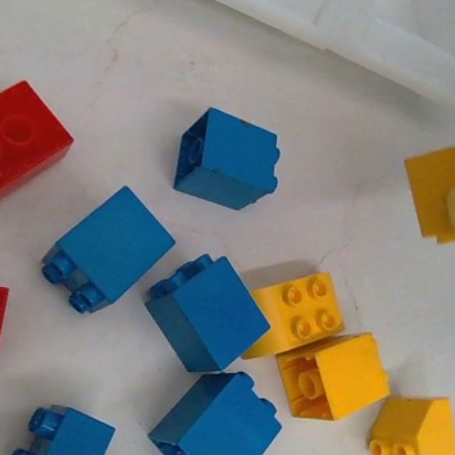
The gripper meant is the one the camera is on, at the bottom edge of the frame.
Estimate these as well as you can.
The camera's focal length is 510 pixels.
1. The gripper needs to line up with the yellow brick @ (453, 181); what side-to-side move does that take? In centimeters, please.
Right by 10.4 centimeters.
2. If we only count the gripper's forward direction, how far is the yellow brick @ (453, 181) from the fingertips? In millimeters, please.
About 141 millimeters.
